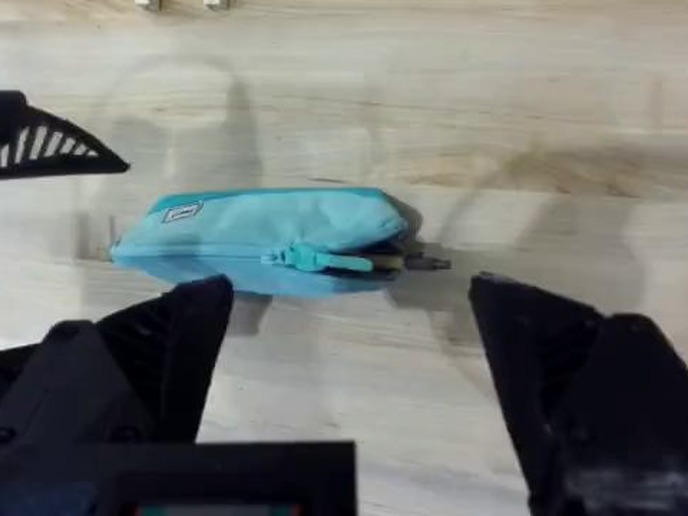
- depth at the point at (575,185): 39.1 centimeters.
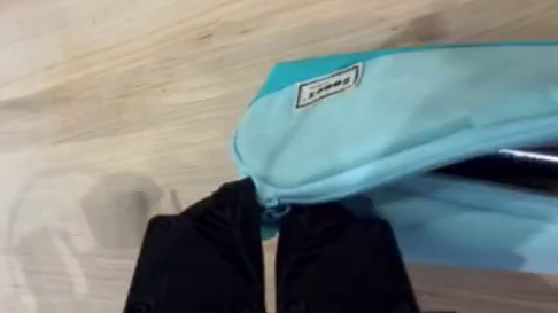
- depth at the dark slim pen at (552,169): 18.1 centimeters.
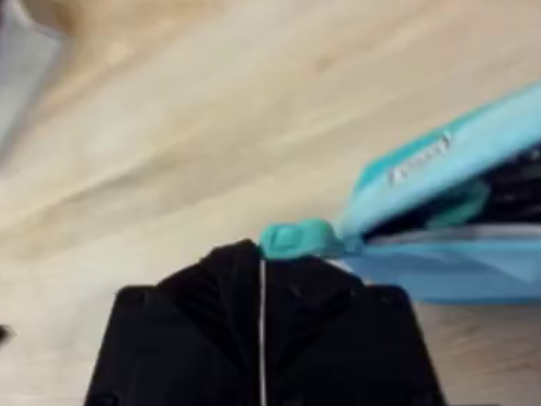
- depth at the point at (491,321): 26.8 centimeters.
